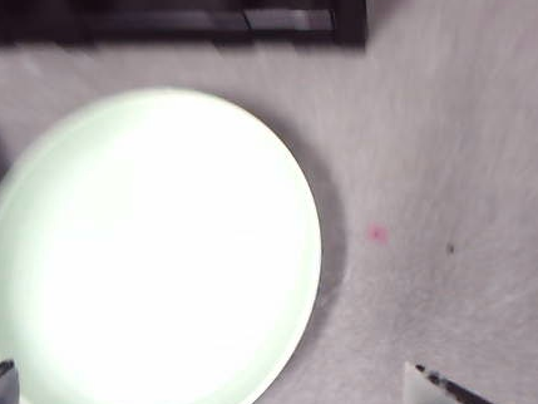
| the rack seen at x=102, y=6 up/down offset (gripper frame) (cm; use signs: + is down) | -10 |
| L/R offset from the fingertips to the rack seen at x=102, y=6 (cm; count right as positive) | -8 |
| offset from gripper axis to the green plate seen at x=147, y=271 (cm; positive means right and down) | (-4, 5) |
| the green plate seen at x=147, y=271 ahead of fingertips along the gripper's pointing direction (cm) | 19 |
